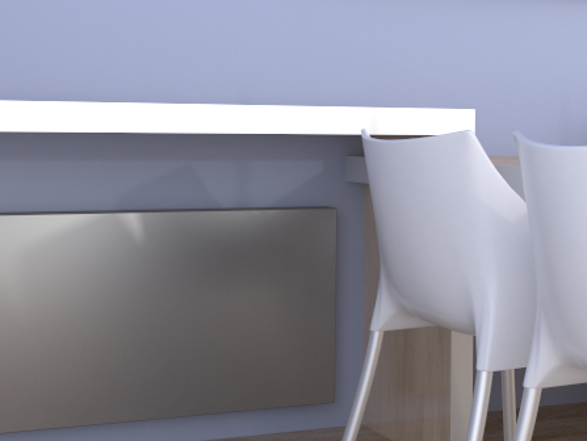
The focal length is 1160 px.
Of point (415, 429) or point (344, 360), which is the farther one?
point (344, 360)

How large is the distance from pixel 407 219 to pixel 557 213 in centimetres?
50

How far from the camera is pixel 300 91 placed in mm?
3034

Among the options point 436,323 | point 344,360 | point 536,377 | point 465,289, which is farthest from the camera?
point 344,360

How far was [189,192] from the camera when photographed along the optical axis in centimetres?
294

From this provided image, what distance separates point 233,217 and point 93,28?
0.58 meters

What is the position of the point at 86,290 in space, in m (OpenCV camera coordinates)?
(-0.49, 0.16, 2.78)

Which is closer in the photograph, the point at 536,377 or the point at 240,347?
the point at 536,377

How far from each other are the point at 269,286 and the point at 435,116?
63 centimetres

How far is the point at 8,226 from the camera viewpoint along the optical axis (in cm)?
269

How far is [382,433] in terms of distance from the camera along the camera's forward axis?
307 cm

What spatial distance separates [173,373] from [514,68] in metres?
1.28

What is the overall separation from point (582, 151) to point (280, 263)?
54.6 inches

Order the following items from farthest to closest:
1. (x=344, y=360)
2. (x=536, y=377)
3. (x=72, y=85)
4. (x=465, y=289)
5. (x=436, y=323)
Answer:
(x=344, y=360)
(x=72, y=85)
(x=436, y=323)
(x=465, y=289)
(x=536, y=377)

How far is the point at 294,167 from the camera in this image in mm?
3046

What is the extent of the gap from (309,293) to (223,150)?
0.43 metres

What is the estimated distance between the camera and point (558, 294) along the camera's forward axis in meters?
1.82

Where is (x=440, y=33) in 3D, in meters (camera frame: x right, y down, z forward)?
(0.41, -0.52, 3.18)

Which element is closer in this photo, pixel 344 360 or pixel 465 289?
pixel 465 289

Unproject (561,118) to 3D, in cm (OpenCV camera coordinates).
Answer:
(78, -29, 336)

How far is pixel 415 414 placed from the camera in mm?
2902

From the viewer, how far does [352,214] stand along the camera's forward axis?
3.12 m

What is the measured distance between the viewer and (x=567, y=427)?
3167 mm
